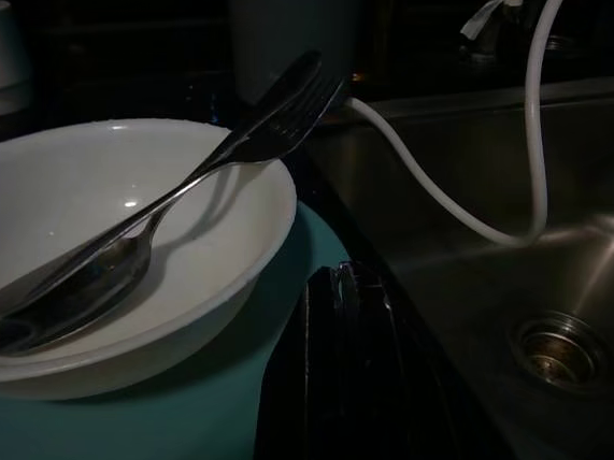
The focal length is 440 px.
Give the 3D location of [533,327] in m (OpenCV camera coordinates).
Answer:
(0.254, 0.109, 0.490)

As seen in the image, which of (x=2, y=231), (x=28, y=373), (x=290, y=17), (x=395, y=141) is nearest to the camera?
(x=28, y=373)

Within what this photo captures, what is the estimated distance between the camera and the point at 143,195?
0.218 metres

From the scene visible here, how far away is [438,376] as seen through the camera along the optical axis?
6.9 cm

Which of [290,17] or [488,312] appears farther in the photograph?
[488,312]

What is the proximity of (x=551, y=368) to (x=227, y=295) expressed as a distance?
0.443 meters

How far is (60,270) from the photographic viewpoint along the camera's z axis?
0.172 meters

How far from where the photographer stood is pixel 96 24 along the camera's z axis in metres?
0.424

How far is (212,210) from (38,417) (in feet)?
0.360

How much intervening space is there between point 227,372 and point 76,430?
0.171 feet

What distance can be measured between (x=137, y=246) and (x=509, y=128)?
17.36 inches

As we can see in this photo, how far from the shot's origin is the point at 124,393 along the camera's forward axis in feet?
0.510

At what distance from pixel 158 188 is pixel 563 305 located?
0.494 metres

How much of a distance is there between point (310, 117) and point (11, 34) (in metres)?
0.323

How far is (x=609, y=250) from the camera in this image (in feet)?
1.862

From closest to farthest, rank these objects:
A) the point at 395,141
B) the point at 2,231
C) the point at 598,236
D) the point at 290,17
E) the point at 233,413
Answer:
the point at 233,413, the point at 2,231, the point at 290,17, the point at 395,141, the point at 598,236

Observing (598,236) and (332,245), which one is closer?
(332,245)

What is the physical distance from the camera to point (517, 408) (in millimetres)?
410

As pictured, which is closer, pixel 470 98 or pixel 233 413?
pixel 233 413

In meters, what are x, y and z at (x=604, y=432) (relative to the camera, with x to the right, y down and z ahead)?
(0.269, 0.183, 0.393)

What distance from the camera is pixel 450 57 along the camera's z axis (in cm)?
52.0

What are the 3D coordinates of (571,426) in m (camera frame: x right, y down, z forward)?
(0.241, 0.179, 0.397)

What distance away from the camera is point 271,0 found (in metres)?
0.329
